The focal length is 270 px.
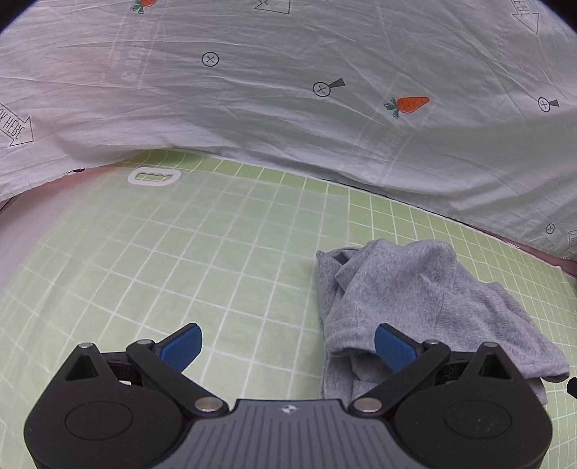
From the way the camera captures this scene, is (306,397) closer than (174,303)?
Yes

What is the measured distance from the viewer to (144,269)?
0.911 feet

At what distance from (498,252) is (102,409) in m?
0.585

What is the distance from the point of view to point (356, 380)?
196 millimetres

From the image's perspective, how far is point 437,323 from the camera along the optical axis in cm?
21.9

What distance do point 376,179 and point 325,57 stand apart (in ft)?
0.731

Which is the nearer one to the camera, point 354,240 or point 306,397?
point 306,397

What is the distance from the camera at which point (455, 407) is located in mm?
51

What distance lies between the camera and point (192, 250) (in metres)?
0.306

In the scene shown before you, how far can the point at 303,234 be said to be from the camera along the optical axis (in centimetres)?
34.9

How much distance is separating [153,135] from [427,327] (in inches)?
19.43

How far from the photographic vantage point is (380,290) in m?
0.213

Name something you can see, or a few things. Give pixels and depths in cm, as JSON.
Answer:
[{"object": "grey garment", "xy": [414, 292], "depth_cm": 23.2}]

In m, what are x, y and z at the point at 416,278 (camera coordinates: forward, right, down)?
(0.235, 0.122, 0.014)

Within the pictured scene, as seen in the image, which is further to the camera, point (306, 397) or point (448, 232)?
point (448, 232)

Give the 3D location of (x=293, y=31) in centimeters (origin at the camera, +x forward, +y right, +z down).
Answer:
(29.1, 0.9, -34.6)

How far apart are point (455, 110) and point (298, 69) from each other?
262mm

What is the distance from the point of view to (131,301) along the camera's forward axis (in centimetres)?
24.8
